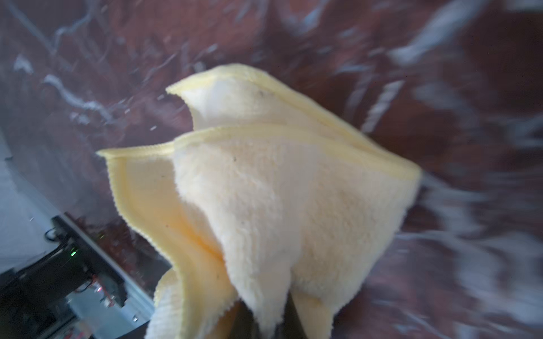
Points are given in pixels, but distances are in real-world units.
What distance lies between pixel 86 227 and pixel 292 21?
1.307ft

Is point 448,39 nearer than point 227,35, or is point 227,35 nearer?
point 448,39

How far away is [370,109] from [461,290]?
83 millimetres

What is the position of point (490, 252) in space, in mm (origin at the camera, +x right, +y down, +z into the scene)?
(87, 30, 74)

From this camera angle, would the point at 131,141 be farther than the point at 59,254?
No

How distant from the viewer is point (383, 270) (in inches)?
3.78

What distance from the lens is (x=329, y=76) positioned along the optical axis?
0.080 m

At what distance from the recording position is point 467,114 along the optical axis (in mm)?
65

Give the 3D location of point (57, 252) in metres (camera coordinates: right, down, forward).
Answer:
(-0.337, 0.125, 0.309)

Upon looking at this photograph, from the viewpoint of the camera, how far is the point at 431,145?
0.072m

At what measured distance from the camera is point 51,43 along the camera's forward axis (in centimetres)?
17.5

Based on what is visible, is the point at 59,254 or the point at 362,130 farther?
the point at 59,254

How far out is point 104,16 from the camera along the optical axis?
131 millimetres

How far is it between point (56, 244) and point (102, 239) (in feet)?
0.612

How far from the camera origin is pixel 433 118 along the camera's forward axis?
69mm

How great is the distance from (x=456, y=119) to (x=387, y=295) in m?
0.085

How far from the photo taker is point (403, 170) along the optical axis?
0.075 metres
